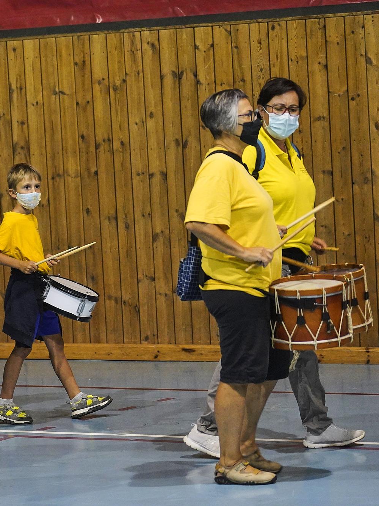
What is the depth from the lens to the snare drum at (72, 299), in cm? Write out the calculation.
Edge pixels: (40, 277), (98, 299)
Real size across the view ≈ 36.0 cm
Size in the image = √((98 − 40)² + (299 − 277)²) = 62 px
Focal length ≈ 1880 px
Depth = focal length × real size ÷ size in the image = 1880 × 36.0 ÷ 62 = 1091.6 cm
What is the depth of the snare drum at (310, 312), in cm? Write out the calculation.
Edge pixels: (271, 312), (349, 312)
Real size across the view ≈ 31.4 cm
Size in the image = 349 − 271 = 78 px
Depth = focal length × real size ÷ size in the image = 1880 × 31.4 ÷ 78 = 756.8 cm
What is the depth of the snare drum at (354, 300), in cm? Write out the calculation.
Edge pixels: (327, 264), (366, 330)
Real size across the view ≈ 31.8 cm
Size in the image = √((366 − 327)² + (330 − 264)²) = 77 px
Depth = focal length × real size ÷ size in the image = 1880 × 31.8 ÷ 77 = 776.4 cm
